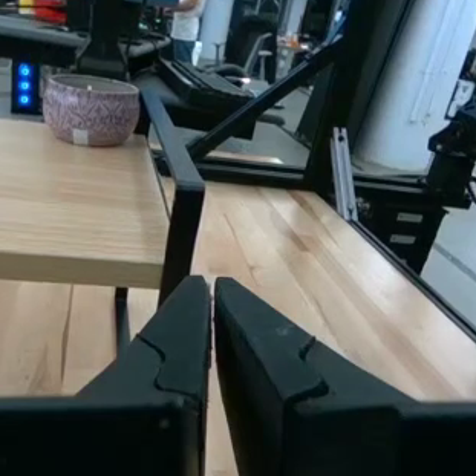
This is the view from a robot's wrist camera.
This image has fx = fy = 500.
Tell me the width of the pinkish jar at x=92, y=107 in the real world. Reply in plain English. The pinkish jar at x=92, y=107 is roughly 6.0 cm across.
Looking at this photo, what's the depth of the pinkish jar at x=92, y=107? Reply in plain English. The pinkish jar at x=92, y=107 appears at a camera distance of 30.3 cm.
